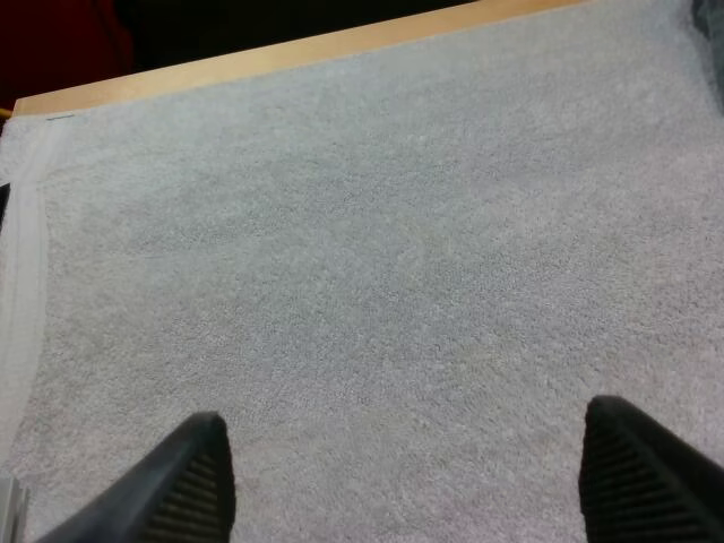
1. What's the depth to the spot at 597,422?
0.098 meters
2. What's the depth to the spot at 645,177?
0.487 meters
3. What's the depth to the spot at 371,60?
0.648 meters
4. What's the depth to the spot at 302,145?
0.568 meters
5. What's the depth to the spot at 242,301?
0.454 meters
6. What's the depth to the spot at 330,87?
0.623 meters
